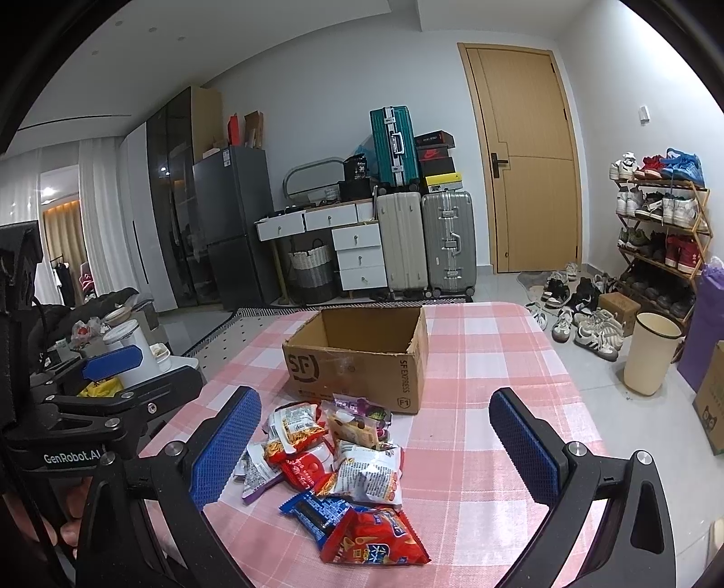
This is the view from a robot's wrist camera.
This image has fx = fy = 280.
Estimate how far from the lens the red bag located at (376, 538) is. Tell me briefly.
The red bag located at (376, 538) is at a depth of 19 centimetres.
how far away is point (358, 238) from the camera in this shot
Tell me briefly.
The range from the camera to point (358, 238) is 231 centimetres.
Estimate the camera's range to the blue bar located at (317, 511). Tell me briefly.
The estimated depth of the blue bar located at (317, 511) from the camera is 25 centimetres.
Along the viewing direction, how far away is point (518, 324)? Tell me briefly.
Relative to the camera, point (518, 324) sits at a depth of 62 centimetres.
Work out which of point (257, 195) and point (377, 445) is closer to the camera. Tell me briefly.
Comparing point (257, 195) and point (377, 445), the smaller distance from the camera belongs to point (377, 445).
